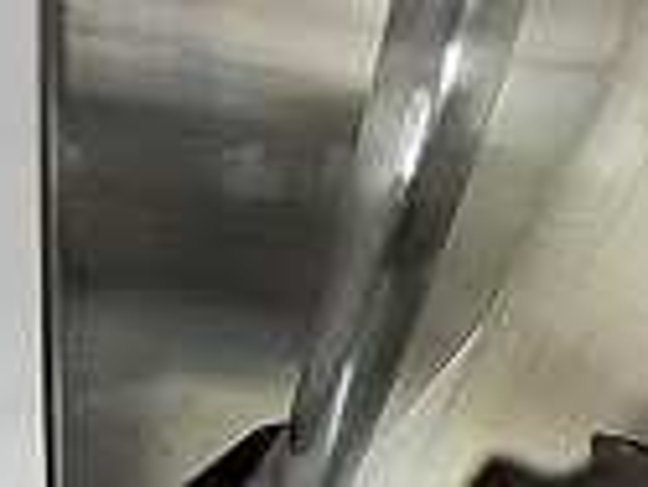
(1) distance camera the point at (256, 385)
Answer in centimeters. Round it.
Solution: 21 cm
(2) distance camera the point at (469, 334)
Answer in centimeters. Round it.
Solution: 74 cm
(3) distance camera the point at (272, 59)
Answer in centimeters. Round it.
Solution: 13 cm
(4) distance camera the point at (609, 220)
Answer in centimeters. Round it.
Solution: 74 cm
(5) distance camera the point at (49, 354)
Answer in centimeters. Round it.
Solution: 14 cm
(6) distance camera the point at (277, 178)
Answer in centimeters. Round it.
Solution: 16 cm
